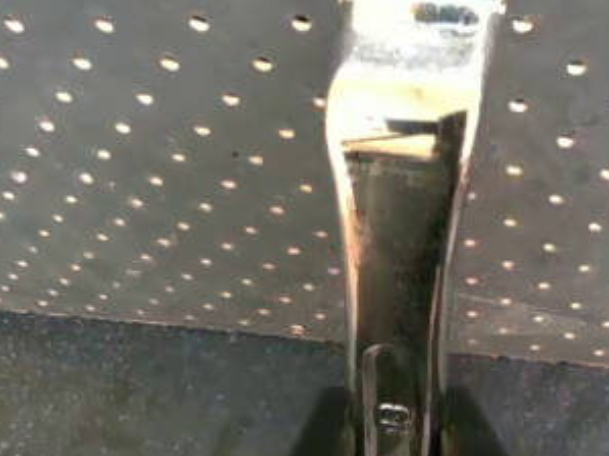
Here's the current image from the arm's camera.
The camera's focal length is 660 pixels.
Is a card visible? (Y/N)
N

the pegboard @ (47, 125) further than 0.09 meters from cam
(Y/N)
Y

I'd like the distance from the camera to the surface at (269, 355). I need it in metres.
0.317 meters

